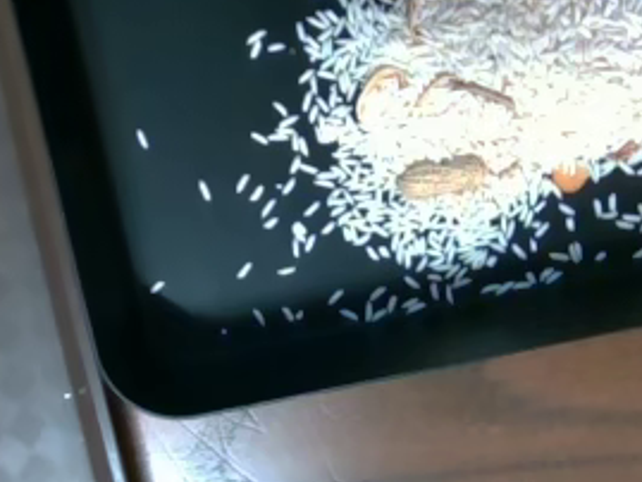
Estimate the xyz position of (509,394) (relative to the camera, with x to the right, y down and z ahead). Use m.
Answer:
(0.066, 0.055, 0.284)

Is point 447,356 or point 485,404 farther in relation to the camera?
point 485,404

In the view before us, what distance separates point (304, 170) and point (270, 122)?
20mm

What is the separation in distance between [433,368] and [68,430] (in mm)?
131

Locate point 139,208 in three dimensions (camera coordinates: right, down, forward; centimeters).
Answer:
(-6.3, -1.1, 26.5)

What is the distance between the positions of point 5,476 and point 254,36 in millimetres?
181

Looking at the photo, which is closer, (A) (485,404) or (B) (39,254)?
(B) (39,254)

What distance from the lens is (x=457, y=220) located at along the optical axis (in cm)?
27.3

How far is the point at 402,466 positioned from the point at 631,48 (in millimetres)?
162

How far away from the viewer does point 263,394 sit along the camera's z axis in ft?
0.813

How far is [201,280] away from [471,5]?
0.421ft

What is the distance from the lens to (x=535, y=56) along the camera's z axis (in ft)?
0.881

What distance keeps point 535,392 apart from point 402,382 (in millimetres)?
47

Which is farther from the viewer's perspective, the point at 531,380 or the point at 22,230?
the point at 531,380

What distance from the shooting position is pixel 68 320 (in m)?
0.266

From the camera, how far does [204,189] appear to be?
0.872ft

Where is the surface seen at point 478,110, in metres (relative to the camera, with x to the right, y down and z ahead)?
(0.052, -0.043, 0.269)

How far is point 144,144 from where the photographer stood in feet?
0.862

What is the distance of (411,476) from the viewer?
0.284 metres

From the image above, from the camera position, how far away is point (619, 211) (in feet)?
0.910

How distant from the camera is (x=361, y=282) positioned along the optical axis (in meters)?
0.273
